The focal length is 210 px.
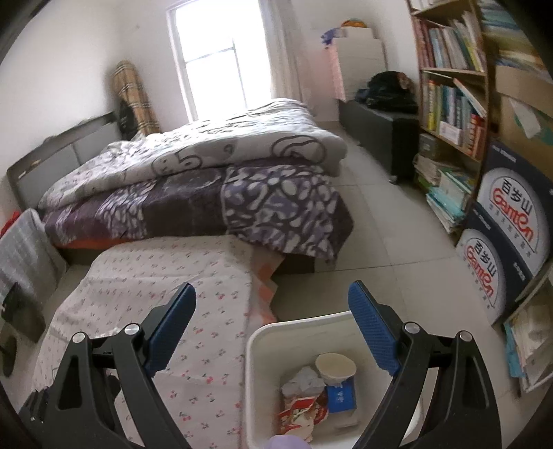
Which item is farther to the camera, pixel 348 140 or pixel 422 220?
pixel 348 140

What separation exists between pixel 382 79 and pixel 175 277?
5.564 feet

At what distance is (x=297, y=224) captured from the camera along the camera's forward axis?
0.484 m

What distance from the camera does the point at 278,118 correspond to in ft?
3.209

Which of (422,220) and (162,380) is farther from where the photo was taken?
(422,220)

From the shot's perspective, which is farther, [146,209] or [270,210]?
[146,209]

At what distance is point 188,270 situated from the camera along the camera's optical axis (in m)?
0.413

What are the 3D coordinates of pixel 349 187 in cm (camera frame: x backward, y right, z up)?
(-110.0, 42.1, 22.6)

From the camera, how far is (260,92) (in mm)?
2082

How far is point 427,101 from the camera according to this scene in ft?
2.150

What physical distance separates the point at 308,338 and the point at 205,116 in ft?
8.882

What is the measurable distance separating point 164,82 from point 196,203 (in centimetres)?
254.8

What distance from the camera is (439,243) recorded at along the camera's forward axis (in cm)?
66.4

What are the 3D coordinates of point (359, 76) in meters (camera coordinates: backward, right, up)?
(-1.389, 0.759, 1.323)

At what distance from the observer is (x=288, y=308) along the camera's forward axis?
1.986 ft

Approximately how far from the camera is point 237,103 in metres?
2.192

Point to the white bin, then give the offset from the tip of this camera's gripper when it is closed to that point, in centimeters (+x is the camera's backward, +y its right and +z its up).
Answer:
(277, 337), offset (-17.7, 0.6, -13.4)

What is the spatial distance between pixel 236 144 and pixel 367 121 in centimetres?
108.6
